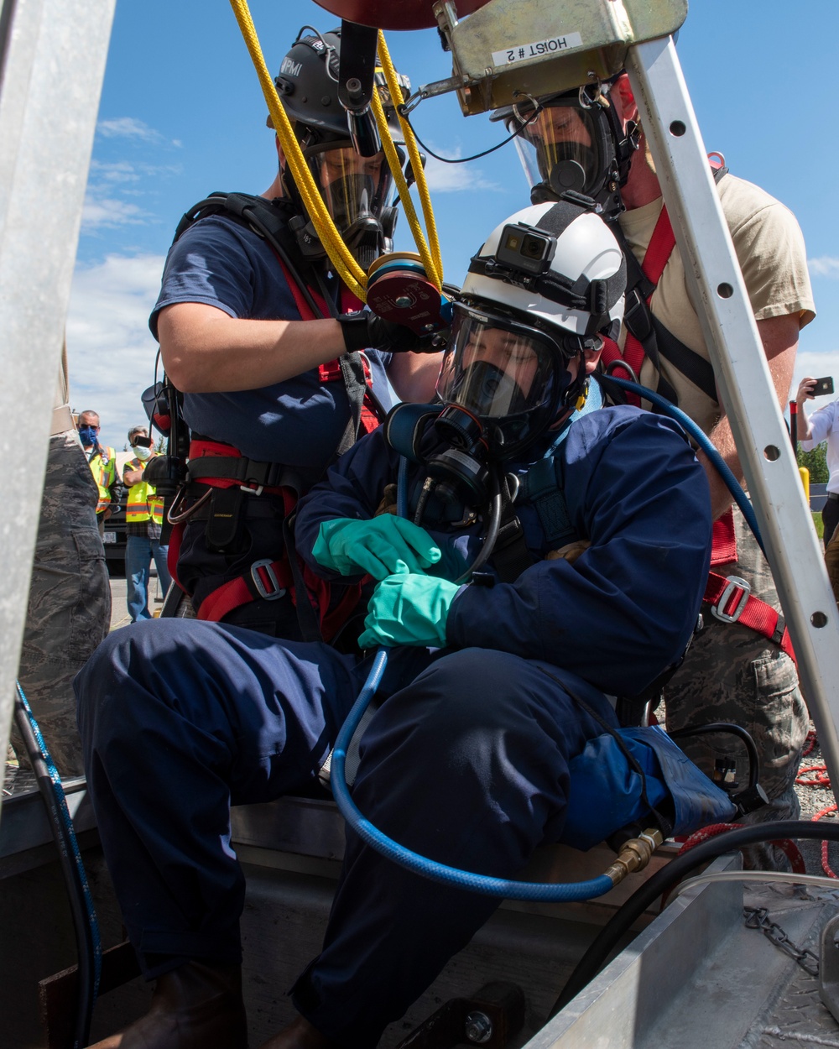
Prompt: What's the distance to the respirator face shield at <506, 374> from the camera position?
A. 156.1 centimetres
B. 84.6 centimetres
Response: A

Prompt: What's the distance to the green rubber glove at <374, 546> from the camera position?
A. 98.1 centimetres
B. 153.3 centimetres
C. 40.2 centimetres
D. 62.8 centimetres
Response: B

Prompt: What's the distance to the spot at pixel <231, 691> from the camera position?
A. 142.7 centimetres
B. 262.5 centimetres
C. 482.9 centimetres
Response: A

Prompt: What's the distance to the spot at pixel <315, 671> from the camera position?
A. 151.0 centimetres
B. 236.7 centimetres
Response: A

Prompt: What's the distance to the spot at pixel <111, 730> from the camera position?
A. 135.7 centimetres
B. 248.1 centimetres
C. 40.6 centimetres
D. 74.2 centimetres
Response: A

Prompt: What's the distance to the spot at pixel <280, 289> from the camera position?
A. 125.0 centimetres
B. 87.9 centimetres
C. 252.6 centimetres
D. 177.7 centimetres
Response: D

